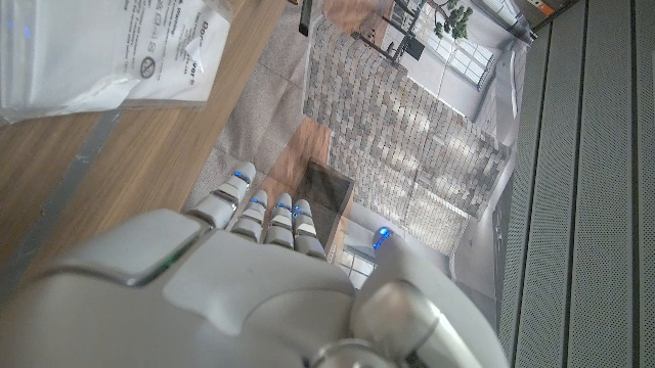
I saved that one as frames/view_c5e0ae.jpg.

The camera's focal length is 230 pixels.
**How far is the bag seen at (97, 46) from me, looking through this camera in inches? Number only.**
5.6

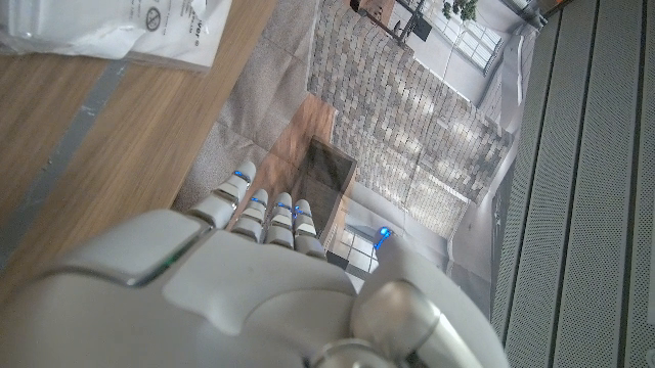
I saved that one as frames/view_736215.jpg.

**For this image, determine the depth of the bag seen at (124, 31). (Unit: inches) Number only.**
6.5

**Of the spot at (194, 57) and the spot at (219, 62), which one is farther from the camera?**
spot at (219, 62)

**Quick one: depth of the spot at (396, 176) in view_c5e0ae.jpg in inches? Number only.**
23.8

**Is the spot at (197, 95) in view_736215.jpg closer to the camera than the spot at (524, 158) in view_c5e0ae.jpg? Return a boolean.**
true

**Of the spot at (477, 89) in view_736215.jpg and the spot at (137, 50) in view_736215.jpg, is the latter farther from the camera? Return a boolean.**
false

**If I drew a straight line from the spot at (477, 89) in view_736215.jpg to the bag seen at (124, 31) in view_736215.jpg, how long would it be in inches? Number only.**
34.9

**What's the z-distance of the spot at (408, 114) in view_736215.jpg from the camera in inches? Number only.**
24.9

